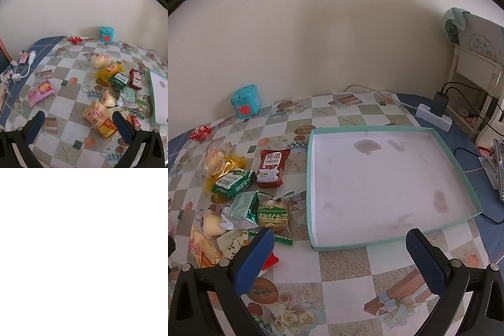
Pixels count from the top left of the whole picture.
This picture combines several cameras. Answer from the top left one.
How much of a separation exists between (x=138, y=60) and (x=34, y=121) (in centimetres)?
46.8

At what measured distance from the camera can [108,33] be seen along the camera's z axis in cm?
35.8

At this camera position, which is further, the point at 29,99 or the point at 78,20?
the point at 78,20

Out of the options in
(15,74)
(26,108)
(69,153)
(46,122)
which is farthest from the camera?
(15,74)

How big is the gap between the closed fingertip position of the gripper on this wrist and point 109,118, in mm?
82

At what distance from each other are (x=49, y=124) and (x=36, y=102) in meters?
0.083

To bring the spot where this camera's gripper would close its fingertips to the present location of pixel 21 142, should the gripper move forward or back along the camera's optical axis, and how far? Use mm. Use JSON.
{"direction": "back", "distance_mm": 91}

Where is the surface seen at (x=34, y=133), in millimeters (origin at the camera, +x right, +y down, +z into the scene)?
(-53, 54, 62)

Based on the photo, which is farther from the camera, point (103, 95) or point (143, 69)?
point (143, 69)

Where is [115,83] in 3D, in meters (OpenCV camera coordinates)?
(0.093, -0.003, 0.222)

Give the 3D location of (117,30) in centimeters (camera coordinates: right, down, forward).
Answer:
(21.9, -34.1, 39.1)

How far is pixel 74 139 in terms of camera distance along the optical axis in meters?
0.170

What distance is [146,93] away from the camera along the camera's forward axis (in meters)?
0.232

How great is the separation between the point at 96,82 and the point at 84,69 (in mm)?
75

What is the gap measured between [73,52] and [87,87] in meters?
0.212

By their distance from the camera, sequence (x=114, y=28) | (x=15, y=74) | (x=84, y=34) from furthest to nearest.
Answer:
(x=84, y=34) → (x=114, y=28) → (x=15, y=74)

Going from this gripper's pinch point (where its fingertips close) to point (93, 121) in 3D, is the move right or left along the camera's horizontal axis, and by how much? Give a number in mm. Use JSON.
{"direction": "right", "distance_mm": 31}

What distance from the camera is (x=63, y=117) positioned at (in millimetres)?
205

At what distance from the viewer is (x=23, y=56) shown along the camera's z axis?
1.192 feet

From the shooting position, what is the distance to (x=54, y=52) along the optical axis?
39.1 cm

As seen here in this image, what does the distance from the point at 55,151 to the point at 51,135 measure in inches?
1.96

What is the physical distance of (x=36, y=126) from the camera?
6.9 cm

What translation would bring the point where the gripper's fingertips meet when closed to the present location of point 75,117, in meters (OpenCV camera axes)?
(-0.013, 0.050, 0.077)

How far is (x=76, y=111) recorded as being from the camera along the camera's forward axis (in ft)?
0.706

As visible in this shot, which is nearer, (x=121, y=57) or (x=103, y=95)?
(x=103, y=95)

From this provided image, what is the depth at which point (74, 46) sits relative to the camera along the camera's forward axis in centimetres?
41.2

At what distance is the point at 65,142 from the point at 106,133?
108 mm
